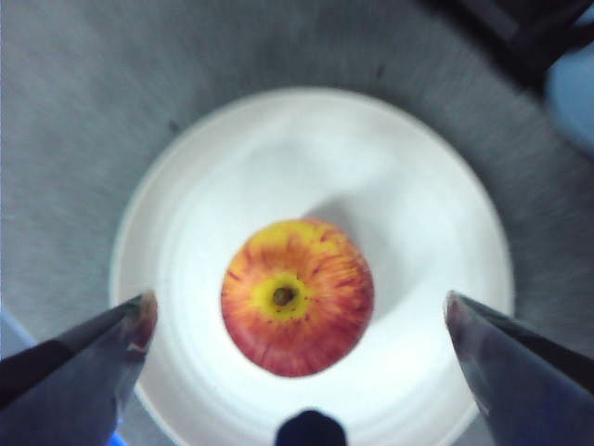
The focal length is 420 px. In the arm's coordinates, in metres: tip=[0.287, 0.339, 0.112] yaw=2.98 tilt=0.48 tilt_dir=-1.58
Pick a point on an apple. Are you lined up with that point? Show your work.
Apple: pixel (297, 296)
Spot straight below the gripper: (309, 295)
Error right in the image ~ -0.005 m
Error up in the image ~ -0.001 m
Image right, in the arm's axes = (cos(yaw), sin(yaw)) = (cos(2.98), sin(2.98)) = (-0.987, 0.161)
Image up, in the arm's axes = (-sin(yaw), cos(yaw)) = (-0.161, -0.987)
Move = error right * image right + error up * image up = -0.005 * (-0.987, 0.161) + (-0.001) * (-0.161, -0.987) = (0.005, 0.000) m
New position = tip + move = (0.287, 0.339) + (0.005, 0.000) = (0.292, 0.339) m
Length of the move = sqrt(0.005**2 + 0.000**2) = 0.005 m
Lined up (within 0.02 m)? 0.005 < 0.02, so yes
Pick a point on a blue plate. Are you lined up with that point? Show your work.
Blue plate: pixel (570, 92)
Spot straight below the gripper: (309, 295)
Error right in the image ~ 0.125 m
Error up in the image ~ 0.097 m
Image right, in the arm's axes = (cos(yaw), sin(yaw)) = (cos(2.98), sin(2.98)) = (-0.987, 0.161)
Image up, in the arm's axes = (-sin(yaw), cos(yaw)) = (-0.161, -0.987)
Move = error right * image right + error up * image up = 0.125 * (-0.987, 0.161) + 0.097 * (-0.161, -0.987) = (-0.139, -0.076) m
New position = tip + move = (0.287, 0.339) + (-0.139, -0.076) = (0.148, 0.263) m
Length of the move = sqrt((-0.139)**2 + (-0.076)**2) = 0.158 m
Lined up (within 0.02 m)? 0.158 >= 0.02, so no
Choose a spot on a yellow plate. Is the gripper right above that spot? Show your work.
Yellow plate: pixel (205, 186)
Spot straight below the gripper: (309, 295)
Error right in the image ~ -0.064 m
Error up in the image ~ 0.056 m
Image right, in the arm's axes = (cos(yaw), sin(yaw)) = (cos(2.98), sin(2.98)) = (-0.987, 0.161)
Image up, in the arm's axes = (-sin(yaw), cos(yaw)) = (-0.161, -0.987)
Move = error right * image right + error up * image up = -0.064 * (-0.987, 0.161) + 0.056 * (-0.161, -0.987) = (0.054, -0.066) m
New position = tip + move = (0.287, 0.339) + (0.054, -0.066) = (0.341, 0.273) m
Length of the move = sqrt(0.054**2 + (-0.066)**2) = 0.085 m
Lined up (within 0.02 m)? 0.085 >= 0.02, so no
